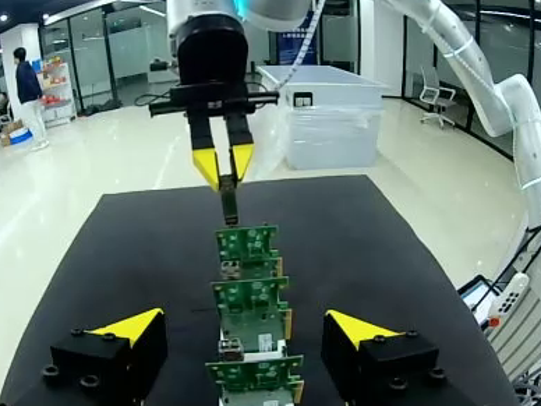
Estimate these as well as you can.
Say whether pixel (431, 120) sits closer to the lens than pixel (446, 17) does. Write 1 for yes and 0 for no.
0
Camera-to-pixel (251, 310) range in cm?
25.6 centimeters from the camera.
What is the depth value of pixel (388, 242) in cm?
51.8 centimeters, roughly.
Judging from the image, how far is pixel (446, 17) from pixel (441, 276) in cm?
I get 53.5 centimeters.
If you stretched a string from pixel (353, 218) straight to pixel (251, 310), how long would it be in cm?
Best guess: 38.7 centimeters.
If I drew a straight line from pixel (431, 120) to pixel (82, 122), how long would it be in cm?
Roughly 648.5 centimeters in a straight line.
